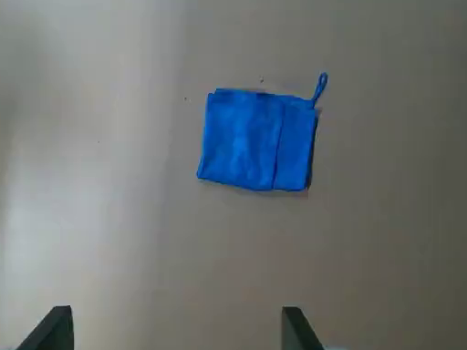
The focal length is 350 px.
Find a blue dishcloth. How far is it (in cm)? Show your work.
Pixel: (257, 144)
Endpoints: (205, 120), (313, 135)
Size in pixels = √((313 − 205)² + (135 − 120)²) = 109 px
Physical size ≈ 17.3 cm
Distance = focal length × physical size / size in pixels = 350 × 17.3 / 109 = 55.6 cm
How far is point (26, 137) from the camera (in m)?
0.571
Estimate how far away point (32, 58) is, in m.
0.554
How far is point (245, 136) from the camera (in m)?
0.555
